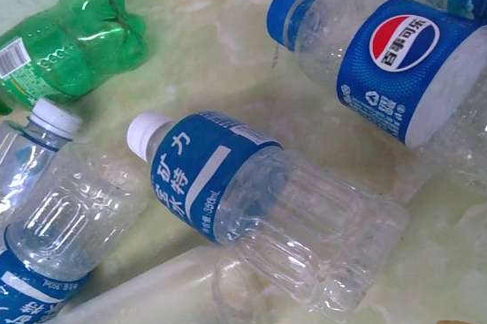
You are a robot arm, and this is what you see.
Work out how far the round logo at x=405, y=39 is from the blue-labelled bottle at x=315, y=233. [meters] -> Estimated: 0.089 m.
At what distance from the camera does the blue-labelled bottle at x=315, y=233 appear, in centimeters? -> About 14.0 cm.
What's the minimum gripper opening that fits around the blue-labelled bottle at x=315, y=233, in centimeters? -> About 5.2 cm across.
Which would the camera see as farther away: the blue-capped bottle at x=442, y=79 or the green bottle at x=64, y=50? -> The green bottle is farther.
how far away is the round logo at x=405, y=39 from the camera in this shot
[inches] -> 5.6 in.
